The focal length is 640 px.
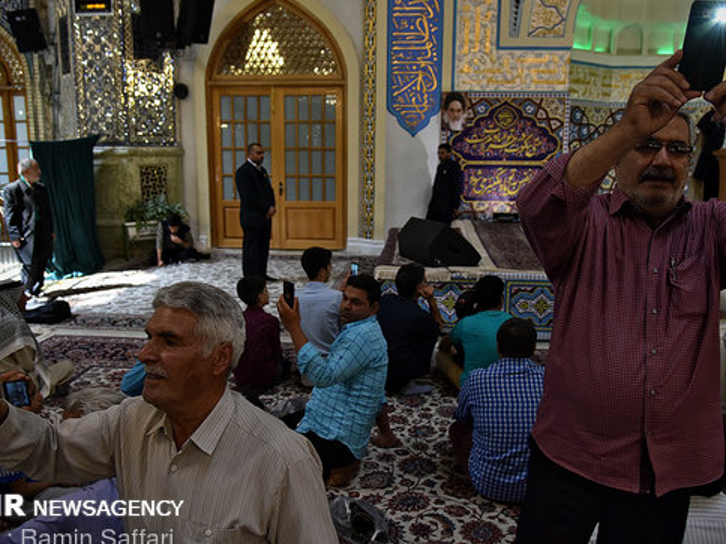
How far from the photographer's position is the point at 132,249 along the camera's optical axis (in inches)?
296

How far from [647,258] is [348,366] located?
1379 millimetres

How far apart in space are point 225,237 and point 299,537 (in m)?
7.52

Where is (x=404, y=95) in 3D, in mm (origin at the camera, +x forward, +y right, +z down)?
(7396, 478, -2045)

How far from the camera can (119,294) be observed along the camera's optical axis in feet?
19.6

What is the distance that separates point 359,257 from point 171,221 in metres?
2.25

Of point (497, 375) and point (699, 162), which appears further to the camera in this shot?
point (699, 162)

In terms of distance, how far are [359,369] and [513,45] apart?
574 centimetres

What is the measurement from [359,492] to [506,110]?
562cm

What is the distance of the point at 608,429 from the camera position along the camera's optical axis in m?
1.29

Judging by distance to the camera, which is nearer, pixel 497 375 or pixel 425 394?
pixel 497 375

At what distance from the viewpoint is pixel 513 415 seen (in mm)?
2389

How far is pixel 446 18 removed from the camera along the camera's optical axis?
7.19 meters

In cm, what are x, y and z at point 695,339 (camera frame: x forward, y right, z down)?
(128, 66, 13)

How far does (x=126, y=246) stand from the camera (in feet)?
24.7

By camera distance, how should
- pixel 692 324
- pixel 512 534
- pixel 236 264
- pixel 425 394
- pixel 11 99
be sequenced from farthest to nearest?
pixel 11 99 → pixel 236 264 → pixel 425 394 → pixel 512 534 → pixel 692 324

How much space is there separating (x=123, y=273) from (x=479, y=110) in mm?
4356

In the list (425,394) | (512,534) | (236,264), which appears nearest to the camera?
(512,534)

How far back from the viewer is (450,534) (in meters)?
2.38

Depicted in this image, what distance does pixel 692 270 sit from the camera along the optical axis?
1.28 meters

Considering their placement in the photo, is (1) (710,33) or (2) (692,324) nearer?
(1) (710,33)

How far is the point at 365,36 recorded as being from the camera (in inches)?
297

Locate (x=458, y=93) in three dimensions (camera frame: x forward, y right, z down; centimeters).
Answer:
(729, 109, -203)
